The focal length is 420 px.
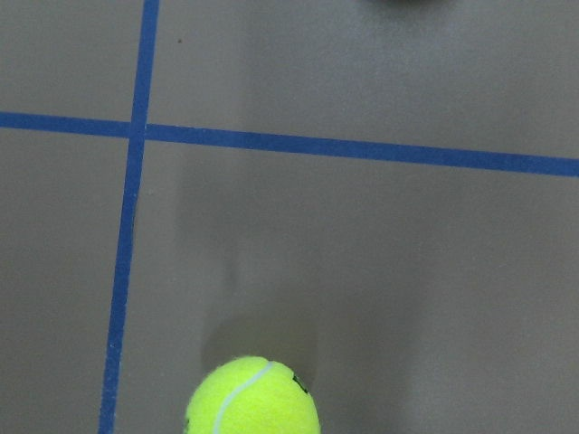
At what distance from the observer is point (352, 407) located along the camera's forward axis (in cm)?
25.0

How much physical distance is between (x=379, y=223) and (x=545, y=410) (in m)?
0.14

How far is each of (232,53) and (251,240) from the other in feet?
0.38

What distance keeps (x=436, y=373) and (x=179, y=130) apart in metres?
0.21

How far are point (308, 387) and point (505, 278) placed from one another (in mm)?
132

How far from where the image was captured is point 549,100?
23.8cm

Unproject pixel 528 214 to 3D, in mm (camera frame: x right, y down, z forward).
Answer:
(137, 0, 240)

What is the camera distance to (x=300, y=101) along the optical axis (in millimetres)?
252

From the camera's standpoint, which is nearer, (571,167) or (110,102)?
(571,167)

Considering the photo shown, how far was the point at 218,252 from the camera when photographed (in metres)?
0.26

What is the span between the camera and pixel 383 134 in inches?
9.74

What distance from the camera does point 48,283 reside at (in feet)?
0.88

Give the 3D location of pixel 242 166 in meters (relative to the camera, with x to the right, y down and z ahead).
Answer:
(-0.029, -0.030, 0.256)

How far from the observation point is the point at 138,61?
26.3 centimetres

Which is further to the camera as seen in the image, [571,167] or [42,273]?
[42,273]

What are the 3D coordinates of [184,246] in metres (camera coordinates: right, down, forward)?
(-0.066, 0.019, 0.259)

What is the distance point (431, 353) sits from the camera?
245 mm

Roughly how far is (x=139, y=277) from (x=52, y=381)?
9.1cm

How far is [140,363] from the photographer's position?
0.861ft

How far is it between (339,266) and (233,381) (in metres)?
0.09
